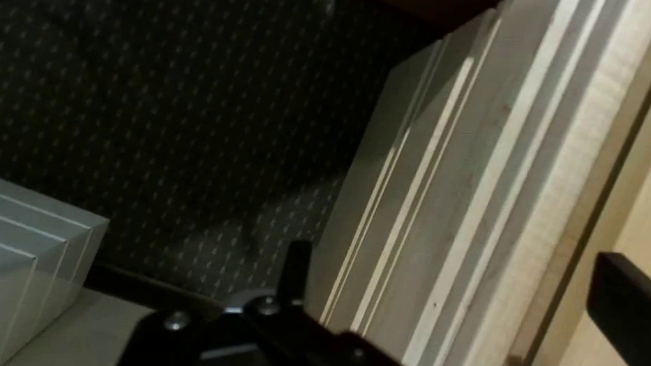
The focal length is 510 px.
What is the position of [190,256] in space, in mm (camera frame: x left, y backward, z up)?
(238, -923, -132)

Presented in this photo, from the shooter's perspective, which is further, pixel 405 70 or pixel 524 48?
pixel 405 70

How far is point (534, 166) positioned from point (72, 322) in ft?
2.265

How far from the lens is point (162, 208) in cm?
91.1

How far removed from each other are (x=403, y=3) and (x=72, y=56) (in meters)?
0.542

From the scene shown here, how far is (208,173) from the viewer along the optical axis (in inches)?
35.80

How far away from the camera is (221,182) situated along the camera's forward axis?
912 mm

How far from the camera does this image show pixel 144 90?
89.0 cm

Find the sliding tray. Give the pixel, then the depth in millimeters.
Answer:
(578, 153), 221 millimeters

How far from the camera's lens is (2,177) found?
0.890m

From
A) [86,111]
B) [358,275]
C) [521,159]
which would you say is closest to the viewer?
[521,159]

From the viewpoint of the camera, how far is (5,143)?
0.885 m

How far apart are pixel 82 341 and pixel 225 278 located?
28.0 cm

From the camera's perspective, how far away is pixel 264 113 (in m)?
0.904

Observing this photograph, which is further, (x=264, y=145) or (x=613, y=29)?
(x=264, y=145)

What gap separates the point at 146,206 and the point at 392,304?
651 millimetres

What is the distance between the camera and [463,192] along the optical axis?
31.7 centimetres

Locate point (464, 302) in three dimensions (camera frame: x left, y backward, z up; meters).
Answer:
(-0.071, -0.253, -0.061)
